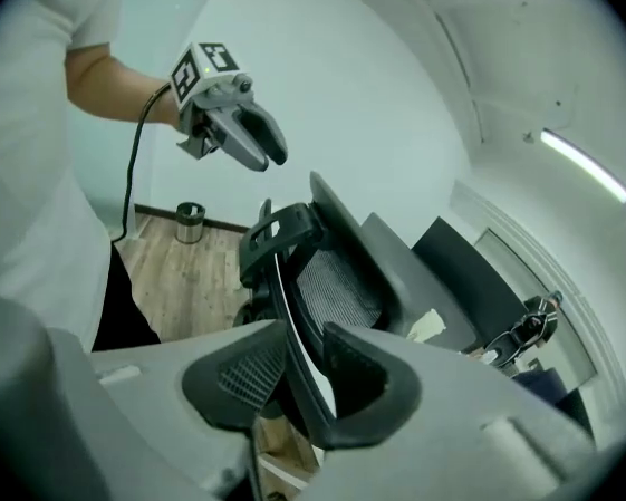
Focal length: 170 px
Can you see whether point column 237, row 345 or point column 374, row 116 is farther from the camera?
I think point column 374, row 116.
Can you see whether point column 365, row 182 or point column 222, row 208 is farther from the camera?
I think point column 365, row 182.
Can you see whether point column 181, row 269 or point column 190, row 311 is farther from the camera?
I think point column 181, row 269.
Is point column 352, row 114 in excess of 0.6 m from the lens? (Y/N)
Y
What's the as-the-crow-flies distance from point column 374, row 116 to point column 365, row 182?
~0.79 m
